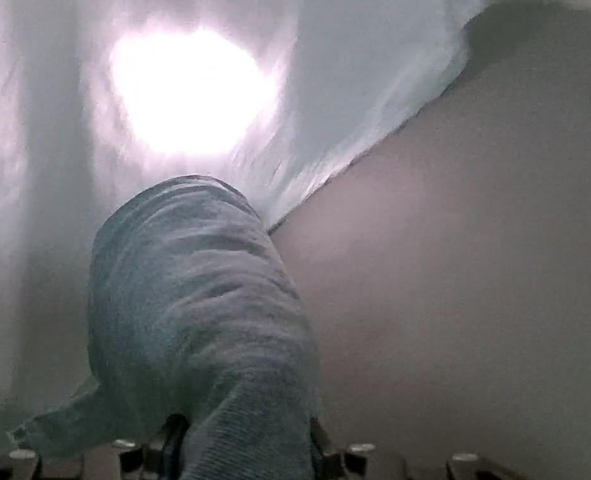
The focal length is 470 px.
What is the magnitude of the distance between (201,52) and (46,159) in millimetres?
203

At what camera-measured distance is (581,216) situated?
0.318 meters

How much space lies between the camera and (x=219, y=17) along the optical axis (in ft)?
1.461

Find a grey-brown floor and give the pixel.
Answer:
(523, 249)

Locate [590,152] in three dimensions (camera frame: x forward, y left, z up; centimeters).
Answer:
(34.5, -25.4, 8.3)

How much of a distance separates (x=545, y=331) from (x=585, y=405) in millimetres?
62

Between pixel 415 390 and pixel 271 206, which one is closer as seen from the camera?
pixel 415 390

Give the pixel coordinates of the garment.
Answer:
(199, 313)

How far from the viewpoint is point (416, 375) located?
0.328m

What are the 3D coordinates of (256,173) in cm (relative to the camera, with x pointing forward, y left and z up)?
(55.1, 4.5, 7.9)

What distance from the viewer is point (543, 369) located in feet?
0.879

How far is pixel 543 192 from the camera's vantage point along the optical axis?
35.7cm

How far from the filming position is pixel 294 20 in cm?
46.6

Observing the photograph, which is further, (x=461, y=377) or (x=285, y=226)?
(x=285, y=226)

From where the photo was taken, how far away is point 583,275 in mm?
289

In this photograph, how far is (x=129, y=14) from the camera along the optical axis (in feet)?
1.370

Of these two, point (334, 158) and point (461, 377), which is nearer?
point (461, 377)

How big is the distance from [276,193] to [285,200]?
15mm

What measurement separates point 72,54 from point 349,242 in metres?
0.343
